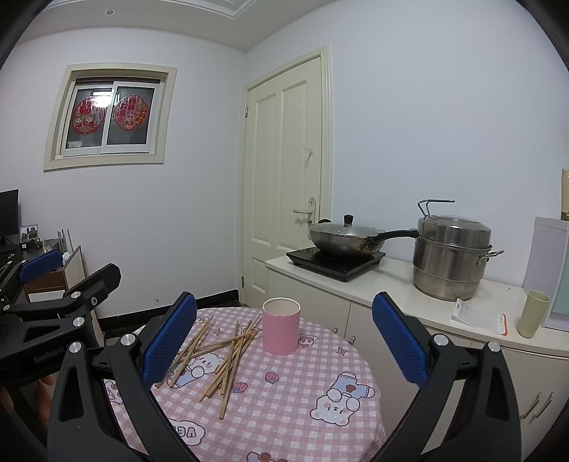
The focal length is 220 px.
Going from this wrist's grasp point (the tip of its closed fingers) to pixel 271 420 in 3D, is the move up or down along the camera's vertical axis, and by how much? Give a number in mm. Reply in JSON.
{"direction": "down", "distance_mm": 262}

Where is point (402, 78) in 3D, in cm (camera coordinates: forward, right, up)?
(77.9, 59.6, 76.7)

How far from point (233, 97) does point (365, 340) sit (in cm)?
208.2

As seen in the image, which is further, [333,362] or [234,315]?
[234,315]

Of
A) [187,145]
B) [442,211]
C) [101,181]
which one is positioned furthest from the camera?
[187,145]

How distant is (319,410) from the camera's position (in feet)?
0.892

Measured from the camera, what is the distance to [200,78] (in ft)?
4.877

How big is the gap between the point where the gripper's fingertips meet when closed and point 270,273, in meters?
0.744

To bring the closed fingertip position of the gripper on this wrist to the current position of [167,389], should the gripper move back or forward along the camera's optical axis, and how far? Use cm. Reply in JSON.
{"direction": "forward", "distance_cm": 15.3}

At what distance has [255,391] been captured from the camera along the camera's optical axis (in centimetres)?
31.7

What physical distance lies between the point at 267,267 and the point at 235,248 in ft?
3.950

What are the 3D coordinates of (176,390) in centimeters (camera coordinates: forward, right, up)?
(28.8, -19.3, -28.8)

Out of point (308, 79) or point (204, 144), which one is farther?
point (204, 144)

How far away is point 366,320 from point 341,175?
80.9cm

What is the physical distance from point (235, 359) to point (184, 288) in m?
1.536

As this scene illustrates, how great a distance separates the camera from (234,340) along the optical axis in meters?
0.453

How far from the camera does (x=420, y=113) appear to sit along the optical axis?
2.490ft

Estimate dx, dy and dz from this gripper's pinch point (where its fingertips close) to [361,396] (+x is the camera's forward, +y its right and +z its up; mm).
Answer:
(165, 141, -259)

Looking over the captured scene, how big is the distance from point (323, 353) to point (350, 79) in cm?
131.3

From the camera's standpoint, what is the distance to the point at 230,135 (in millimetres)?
1794

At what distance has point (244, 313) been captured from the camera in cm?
59.5

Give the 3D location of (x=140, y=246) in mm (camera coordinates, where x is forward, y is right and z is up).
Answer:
(1428, -1092, -111)

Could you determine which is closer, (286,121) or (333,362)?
(333,362)

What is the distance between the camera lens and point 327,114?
1143 mm

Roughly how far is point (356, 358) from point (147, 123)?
1.954m

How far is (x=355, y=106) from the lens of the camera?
1.010 meters

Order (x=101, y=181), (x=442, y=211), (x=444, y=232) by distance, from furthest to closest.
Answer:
(x=101, y=181)
(x=442, y=211)
(x=444, y=232)
